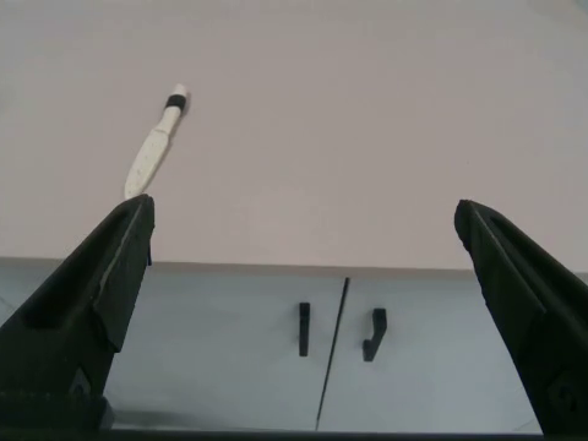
[request] I need the depth offset of the spot at pixel (462, 50) relative to the spot at pixel (420, 206), please. (in centimetres)
[reply] The difference in camera distance, the spot at pixel (462, 50) minus the spot at pixel (420, 206), is 21.9 cm.
[request] Measure how far the spot at pixel (420, 206) and the spot at pixel (462, 50) are from each other. (in centimetres)
[reply] The real-world distance between the spot at pixel (420, 206) and the spot at pixel (462, 50) is approximately 35.9 cm.
[request] How far away from the viewer does the spot at pixel (28, 262) sit in centimetres?
[reply] The spot at pixel (28, 262) sits 35.7 cm from the camera.
[request] Say how far the spot at pixel (28, 146) is from the spot at pixel (28, 262). (in centimetres)
[reply] The spot at pixel (28, 146) and the spot at pixel (28, 262) are 17.1 cm apart.
[request] Camera-to-spot at pixel (442, 281) range in centimetres?
[reply] The spot at pixel (442, 281) sits 38.3 cm from the camera.
[request] Give me the depth of the spot at pixel (28, 146). (in centimetres)
[reply] Relative to the camera, the spot at pixel (28, 146) sits at a depth of 45.3 cm.
[request] How far does the camera sit from the spot at pixel (83, 43) in centimetres?
[reply] The distance between the lens and the spot at pixel (83, 43) is 62.5 cm.
